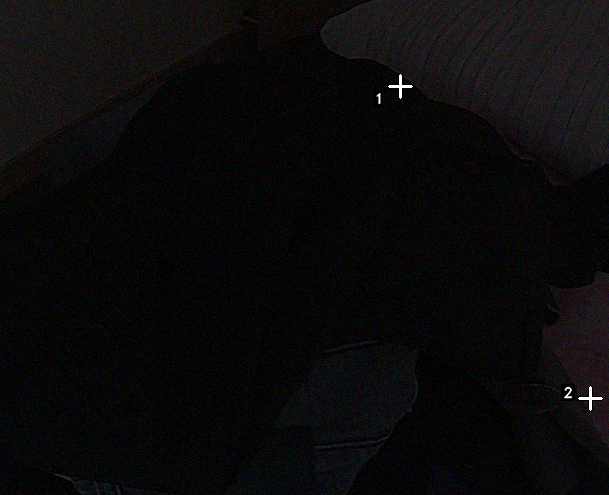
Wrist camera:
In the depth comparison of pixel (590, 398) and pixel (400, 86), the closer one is pixel (400, 86).
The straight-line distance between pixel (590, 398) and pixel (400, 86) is 33.9 cm.
